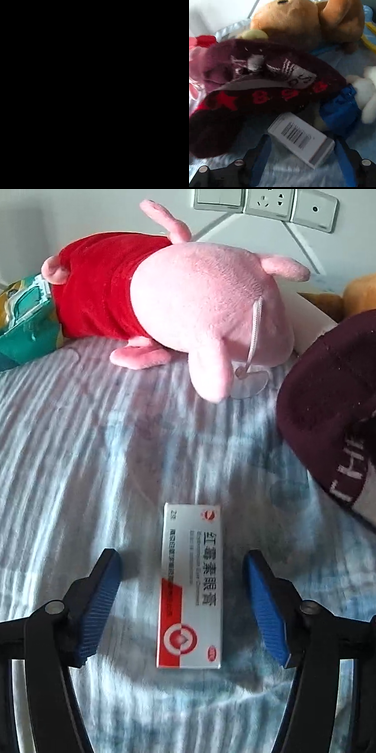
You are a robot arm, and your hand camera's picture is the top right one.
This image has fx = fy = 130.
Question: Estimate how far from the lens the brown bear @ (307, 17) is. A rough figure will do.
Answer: 0.13 m

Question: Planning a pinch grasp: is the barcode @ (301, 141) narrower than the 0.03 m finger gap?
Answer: yes

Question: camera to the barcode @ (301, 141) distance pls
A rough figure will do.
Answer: 0.11 m

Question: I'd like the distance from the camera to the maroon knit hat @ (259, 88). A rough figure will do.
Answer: 0.12 m

